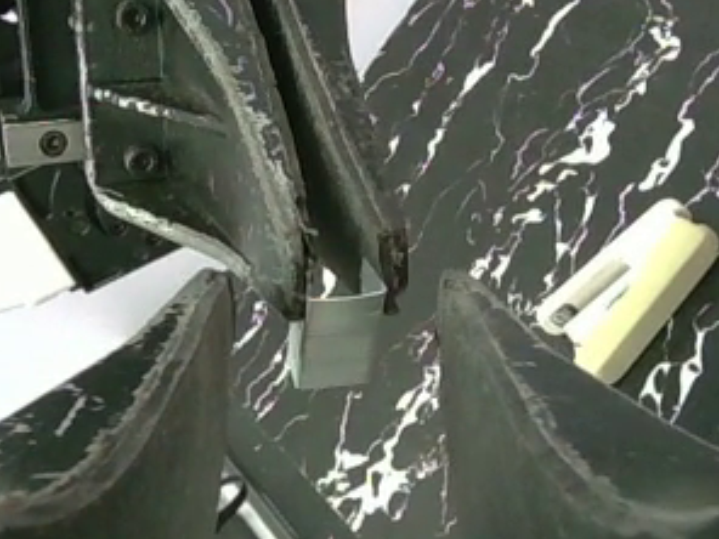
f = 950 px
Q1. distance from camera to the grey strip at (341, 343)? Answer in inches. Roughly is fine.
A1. 6 inches

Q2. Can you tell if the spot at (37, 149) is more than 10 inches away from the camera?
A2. Nope

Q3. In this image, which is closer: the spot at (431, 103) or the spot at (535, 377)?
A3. The spot at (535, 377)

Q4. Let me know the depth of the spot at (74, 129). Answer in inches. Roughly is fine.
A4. 8 inches

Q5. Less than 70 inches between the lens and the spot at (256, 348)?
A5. Yep

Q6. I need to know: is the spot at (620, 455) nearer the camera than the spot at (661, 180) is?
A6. Yep

